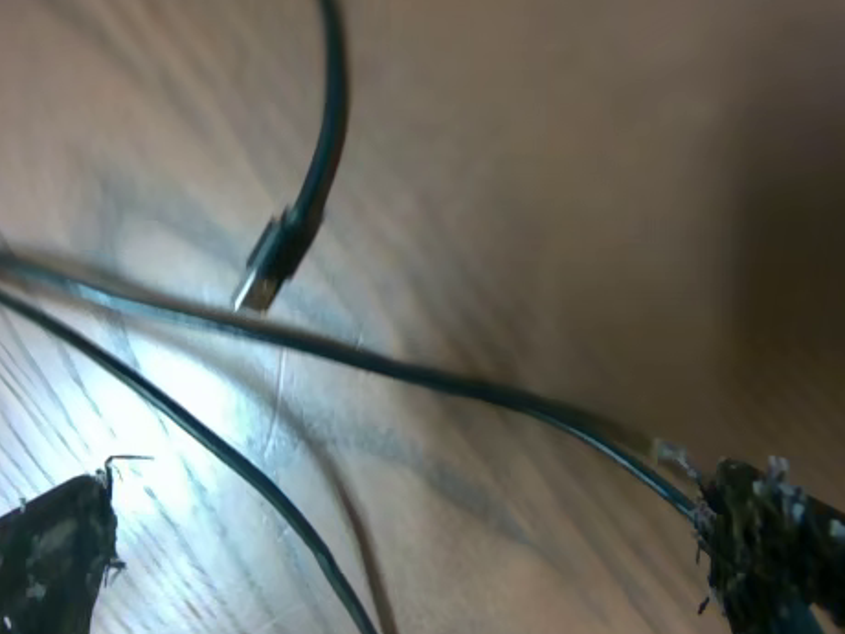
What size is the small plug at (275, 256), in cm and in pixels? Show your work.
Real span ≈ 3.3 cm
Opposite edges: (247, 307), (298, 218)
Apparent span = √((298 - 247)² + (307 - 218)²) = 103 px
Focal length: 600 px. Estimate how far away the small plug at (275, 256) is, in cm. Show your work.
Depth = focal length × real span / apparent span = 600 × 3.3 / 103 = 19.2 cm
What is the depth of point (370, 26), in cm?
19.0
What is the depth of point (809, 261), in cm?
18.0
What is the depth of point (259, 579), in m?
0.192
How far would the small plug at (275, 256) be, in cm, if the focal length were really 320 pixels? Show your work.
Depth = focal length × real span / apparent span = 320 × 3.3 / 103 = 10.3 cm
